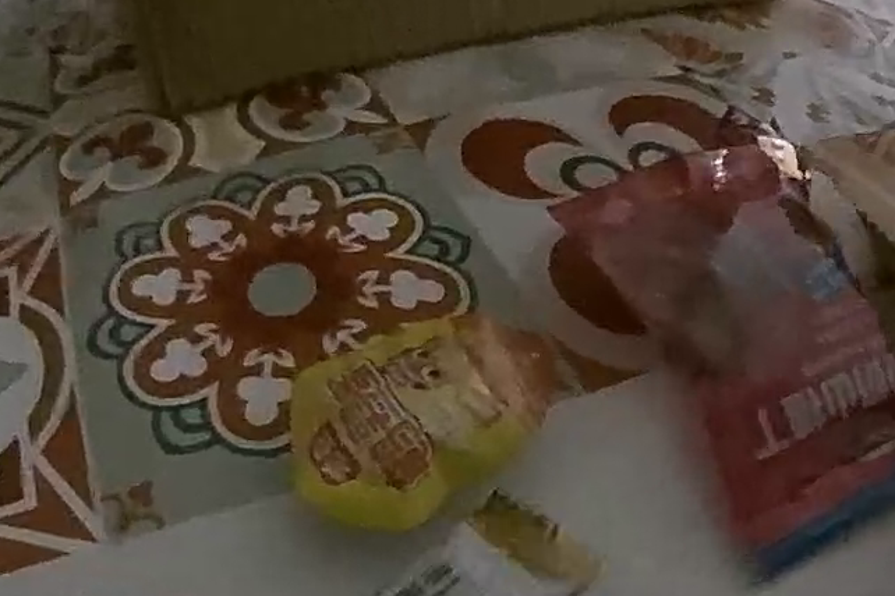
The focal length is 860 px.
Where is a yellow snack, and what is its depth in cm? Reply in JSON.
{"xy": [428, 408], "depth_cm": 13.3}
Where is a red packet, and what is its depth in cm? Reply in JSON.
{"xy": [715, 251], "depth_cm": 15.1}
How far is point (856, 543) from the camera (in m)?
0.134
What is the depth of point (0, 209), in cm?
20.2
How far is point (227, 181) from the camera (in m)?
0.202
